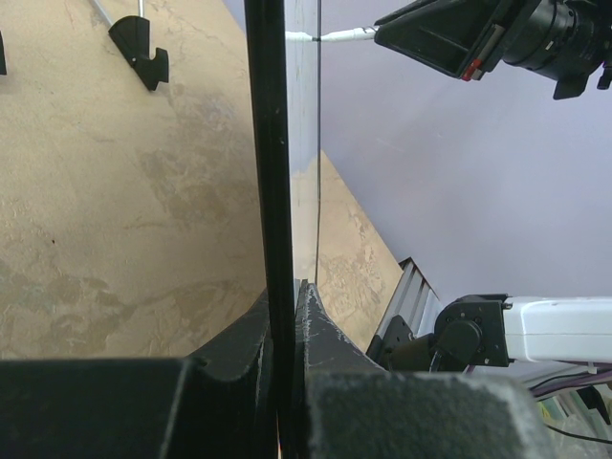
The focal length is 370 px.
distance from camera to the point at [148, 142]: 33.7cm
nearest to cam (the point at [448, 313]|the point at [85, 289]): the point at [85, 289]
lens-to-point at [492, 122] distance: 58.4cm
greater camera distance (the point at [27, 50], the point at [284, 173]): the point at [27, 50]
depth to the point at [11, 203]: 22.2cm
